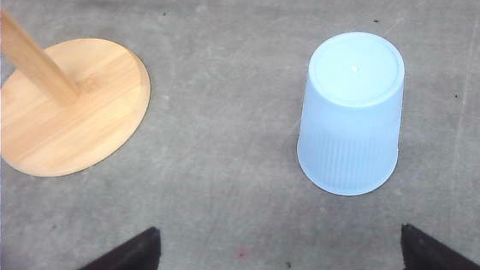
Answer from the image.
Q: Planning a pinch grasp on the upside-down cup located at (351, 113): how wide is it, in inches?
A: Side to side, the width of the upside-down cup located at (351, 113) is about 2.5 in.
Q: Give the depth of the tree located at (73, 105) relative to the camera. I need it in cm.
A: Seen from the camera, the tree located at (73, 105) lies at a depth of 35.9 cm.
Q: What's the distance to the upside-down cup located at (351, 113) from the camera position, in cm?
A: Along the camera's viewing axis, the upside-down cup located at (351, 113) is 22.5 cm out.
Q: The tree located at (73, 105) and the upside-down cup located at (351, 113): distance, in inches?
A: In the real scene, the tree located at (73, 105) and the upside-down cup located at (351, 113) are separated by 10.6 in, point to point.
